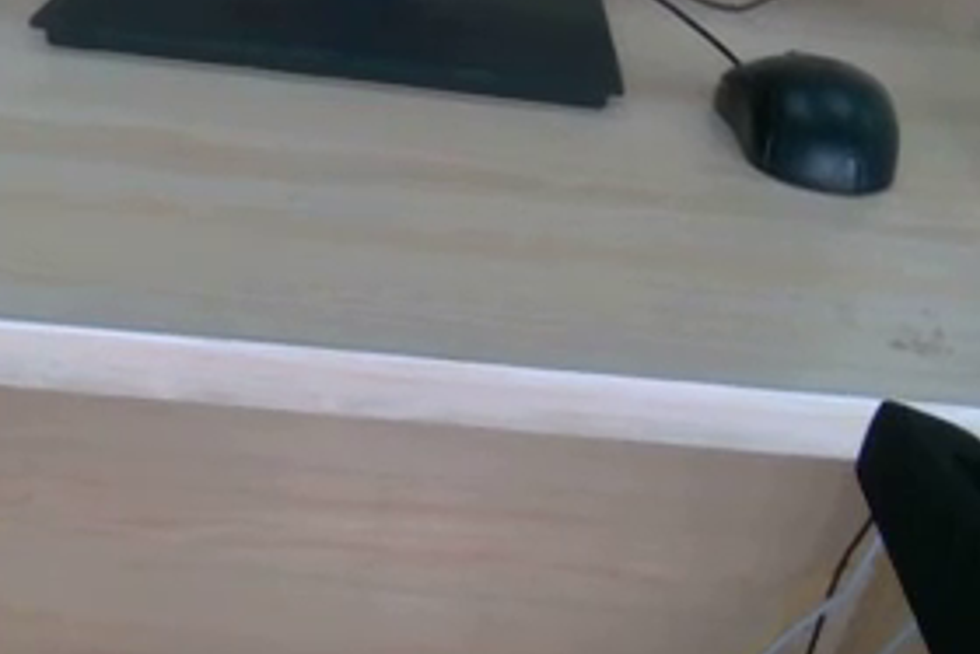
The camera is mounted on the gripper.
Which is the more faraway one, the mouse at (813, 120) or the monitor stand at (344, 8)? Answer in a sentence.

That would be the monitor stand.

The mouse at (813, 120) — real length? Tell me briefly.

Best guess, 67 mm.

